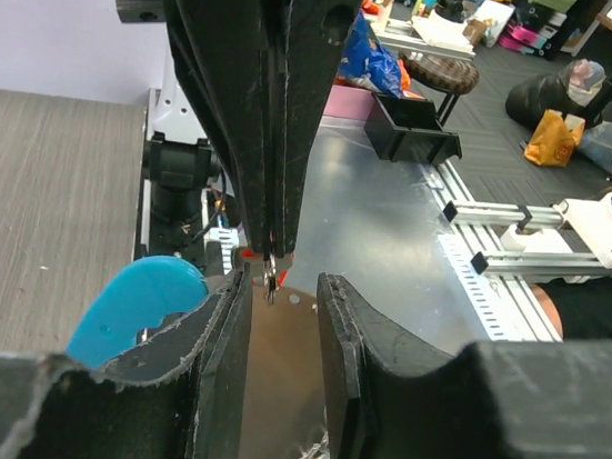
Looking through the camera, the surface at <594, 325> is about 75 cm away.
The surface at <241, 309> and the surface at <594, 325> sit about 83 cm from each other.
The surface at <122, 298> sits 18 cm from the camera.
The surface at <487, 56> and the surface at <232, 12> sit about 448 cm from each other.
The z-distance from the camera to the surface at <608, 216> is 77 cm.
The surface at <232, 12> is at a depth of 10 cm.
